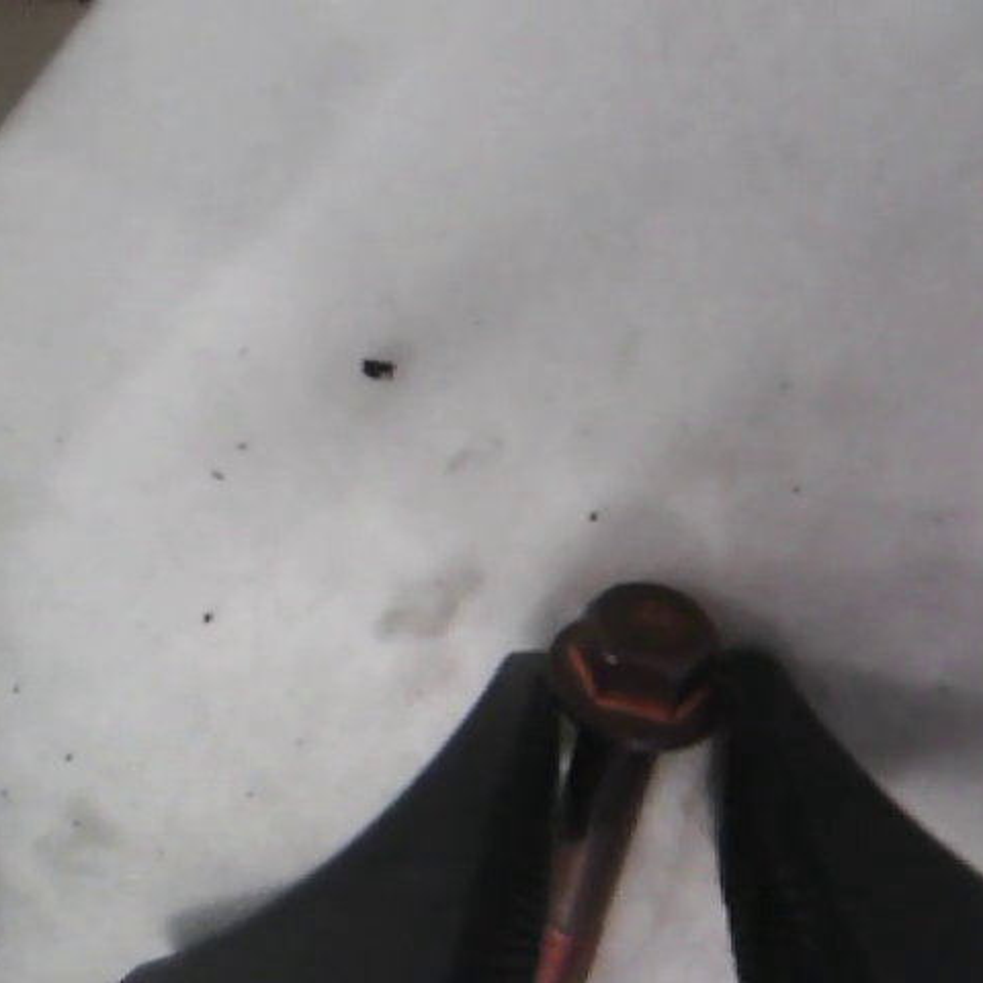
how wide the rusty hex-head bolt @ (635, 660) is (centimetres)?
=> 1.8cm.
